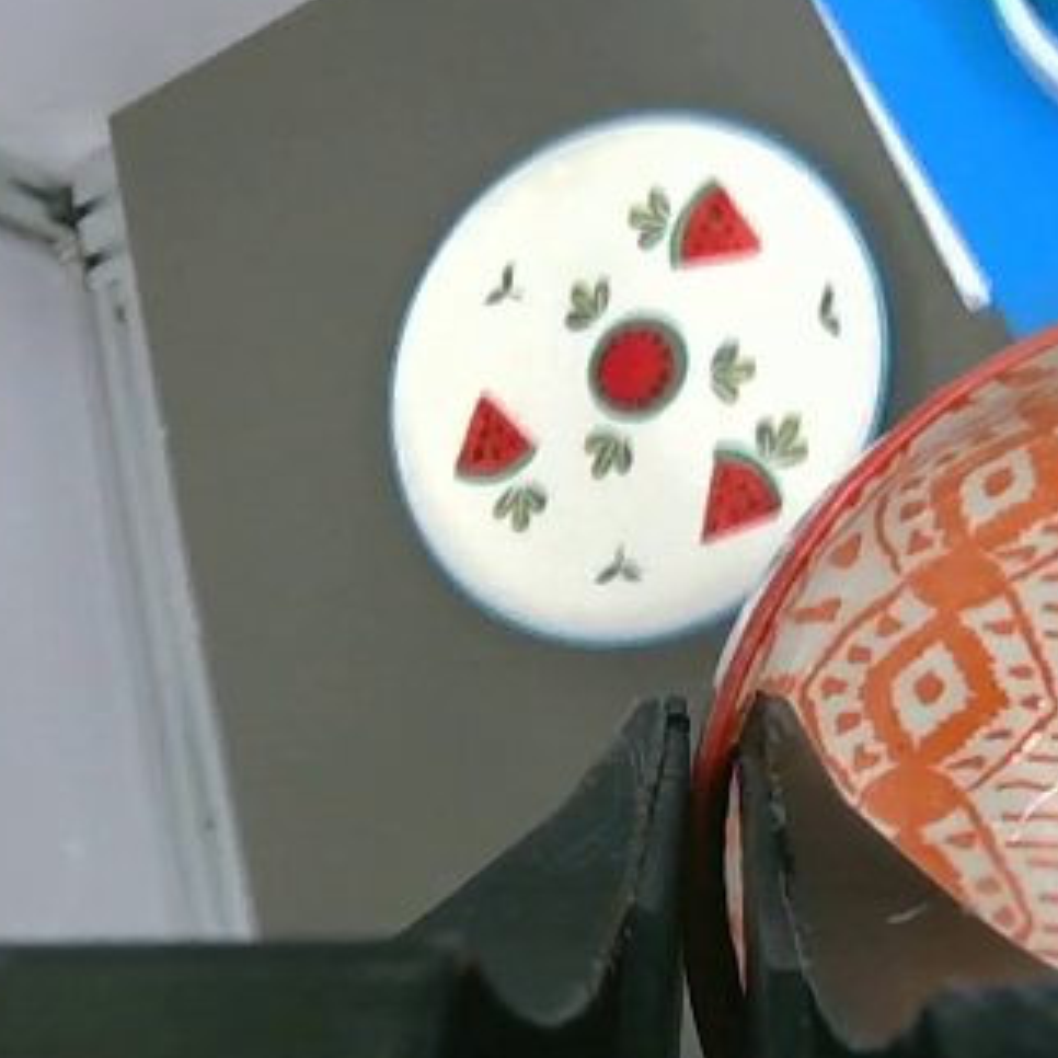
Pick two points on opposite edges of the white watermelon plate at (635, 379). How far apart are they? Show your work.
Physical size ≈ 20.6 cm
Edge pixels: (460, 585), (800, 159)
Size in pixels = √((800 − 460)² + (585 − 159)²) = 545 px
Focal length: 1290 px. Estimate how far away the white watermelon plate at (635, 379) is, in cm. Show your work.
Depth = focal length × physical size / size in pixels = 1290 × 20.6 / 545 = 48.8 cm
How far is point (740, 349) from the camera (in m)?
0.482
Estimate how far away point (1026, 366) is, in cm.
15.2
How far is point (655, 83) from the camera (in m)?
0.520
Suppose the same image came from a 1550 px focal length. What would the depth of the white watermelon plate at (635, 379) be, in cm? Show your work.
Depth = focal length × physical size / size in pixels = 1550 × 20.6 / 545 = 58.6 cm
